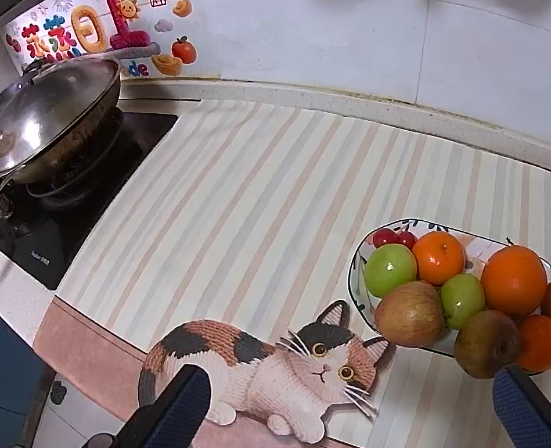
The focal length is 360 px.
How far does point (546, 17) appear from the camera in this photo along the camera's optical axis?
0.30m

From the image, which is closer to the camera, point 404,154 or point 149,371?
point 149,371

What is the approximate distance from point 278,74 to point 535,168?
1.556ft

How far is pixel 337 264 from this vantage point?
1.423 ft

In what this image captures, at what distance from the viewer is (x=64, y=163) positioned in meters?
0.53

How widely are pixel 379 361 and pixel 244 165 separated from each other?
1.185 feet

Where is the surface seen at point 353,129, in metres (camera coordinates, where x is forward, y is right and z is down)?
(0.577, 0.126, -0.160)

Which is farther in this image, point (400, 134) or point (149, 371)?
point (400, 134)

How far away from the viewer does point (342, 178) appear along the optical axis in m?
0.52

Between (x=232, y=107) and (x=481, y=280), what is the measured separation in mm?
540

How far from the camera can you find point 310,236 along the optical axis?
46.6 centimetres

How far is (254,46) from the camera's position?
1.894 ft

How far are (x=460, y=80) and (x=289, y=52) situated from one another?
11.10 inches

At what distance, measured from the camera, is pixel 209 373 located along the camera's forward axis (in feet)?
1.25

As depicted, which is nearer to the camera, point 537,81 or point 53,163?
point 537,81

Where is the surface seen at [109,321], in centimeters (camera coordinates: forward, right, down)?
(44.8, -23.8, 12.6)

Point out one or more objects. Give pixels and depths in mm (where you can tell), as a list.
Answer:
- cat-shaped mat (266, 371): 372 mm
- lidded wok (49, 126)
- brown apple (484, 344): 259 mm
- patterned plate (357, 271): 395 mm
- big orange (513, 280): 299 mm

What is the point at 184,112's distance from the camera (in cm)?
69.9
